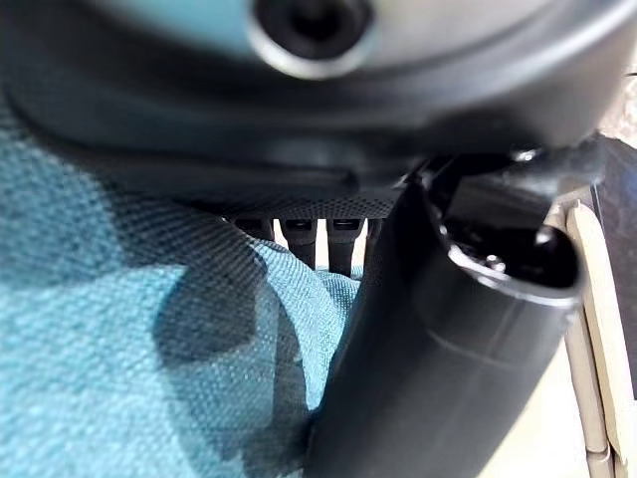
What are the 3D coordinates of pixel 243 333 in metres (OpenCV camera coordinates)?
(-0.024, 0.022, 0.080)

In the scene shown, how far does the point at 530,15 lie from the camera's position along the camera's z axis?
0.044 meters

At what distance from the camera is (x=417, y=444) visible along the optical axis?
75 millimetres

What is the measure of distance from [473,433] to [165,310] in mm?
77

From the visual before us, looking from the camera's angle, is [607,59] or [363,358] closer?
[607,59]

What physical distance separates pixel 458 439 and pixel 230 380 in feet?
0.189

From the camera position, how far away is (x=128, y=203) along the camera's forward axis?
67mm

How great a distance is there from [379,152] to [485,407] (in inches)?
2.42

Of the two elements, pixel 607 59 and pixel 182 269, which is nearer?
pixel 607 59

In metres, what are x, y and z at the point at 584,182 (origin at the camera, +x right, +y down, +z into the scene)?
(0.057, -0.015, 0.068)

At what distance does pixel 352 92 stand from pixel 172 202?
52 millimetres

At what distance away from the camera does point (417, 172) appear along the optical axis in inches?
2.82

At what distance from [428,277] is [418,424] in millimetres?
37

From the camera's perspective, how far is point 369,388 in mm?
75

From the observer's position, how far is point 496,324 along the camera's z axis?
6.0cm

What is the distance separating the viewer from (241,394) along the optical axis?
76 mm

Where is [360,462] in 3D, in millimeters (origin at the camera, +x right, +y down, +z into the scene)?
(7, 57, 81)

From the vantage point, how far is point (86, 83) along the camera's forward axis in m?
0.047

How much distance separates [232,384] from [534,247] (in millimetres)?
80

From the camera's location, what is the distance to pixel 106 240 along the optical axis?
6.2 centimetres

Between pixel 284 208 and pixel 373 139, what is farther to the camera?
pixel 284 208
